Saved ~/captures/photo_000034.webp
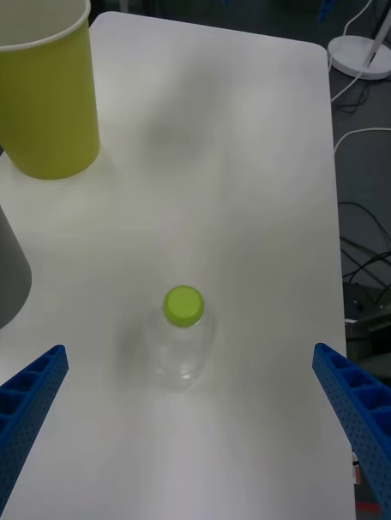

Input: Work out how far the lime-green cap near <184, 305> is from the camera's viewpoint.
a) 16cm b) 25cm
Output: b
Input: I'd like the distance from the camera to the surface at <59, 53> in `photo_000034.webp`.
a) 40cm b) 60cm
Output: a
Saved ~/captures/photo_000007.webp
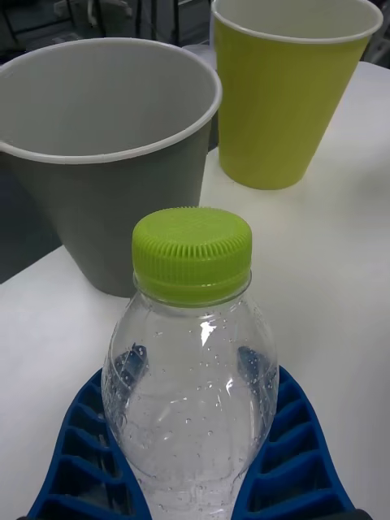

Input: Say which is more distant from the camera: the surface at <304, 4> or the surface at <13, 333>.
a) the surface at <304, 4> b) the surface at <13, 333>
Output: a
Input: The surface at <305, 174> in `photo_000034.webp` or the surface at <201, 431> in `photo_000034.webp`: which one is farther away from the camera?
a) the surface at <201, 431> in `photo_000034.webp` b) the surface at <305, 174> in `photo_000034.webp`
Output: b
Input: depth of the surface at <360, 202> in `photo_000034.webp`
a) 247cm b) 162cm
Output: b
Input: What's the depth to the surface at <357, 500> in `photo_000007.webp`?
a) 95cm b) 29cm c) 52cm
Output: b
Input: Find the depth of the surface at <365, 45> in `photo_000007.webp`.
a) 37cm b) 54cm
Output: a
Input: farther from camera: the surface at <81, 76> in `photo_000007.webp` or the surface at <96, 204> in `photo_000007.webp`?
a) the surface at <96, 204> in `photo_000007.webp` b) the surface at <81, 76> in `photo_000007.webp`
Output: b
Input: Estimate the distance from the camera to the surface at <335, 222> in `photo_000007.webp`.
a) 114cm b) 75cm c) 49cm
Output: c
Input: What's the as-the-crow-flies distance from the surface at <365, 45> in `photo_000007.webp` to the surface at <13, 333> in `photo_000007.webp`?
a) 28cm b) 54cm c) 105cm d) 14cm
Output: b
